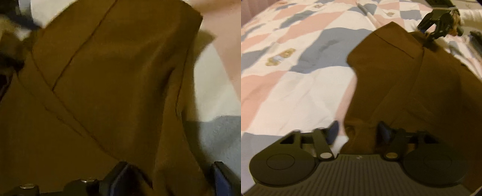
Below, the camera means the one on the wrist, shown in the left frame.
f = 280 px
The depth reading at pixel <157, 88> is 165 millimetres.
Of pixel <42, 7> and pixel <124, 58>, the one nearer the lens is pixel <124, 58>.
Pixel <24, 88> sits 264 millimetres from the camera.
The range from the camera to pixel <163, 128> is 145 millimetres.
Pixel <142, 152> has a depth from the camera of 143 millimetres.
